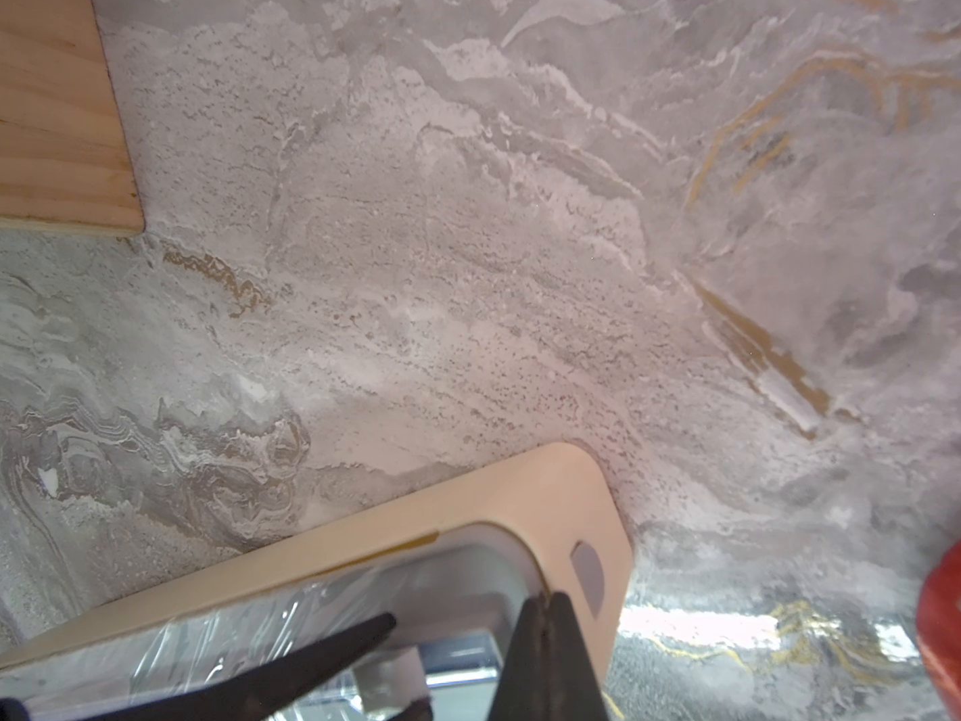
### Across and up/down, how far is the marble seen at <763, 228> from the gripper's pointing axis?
Right: 61 millimetres; up: 62 millimetres.

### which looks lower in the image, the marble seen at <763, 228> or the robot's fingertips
The robot's fingertips.

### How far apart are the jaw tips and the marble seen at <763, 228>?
Approximately 110 millimetres.

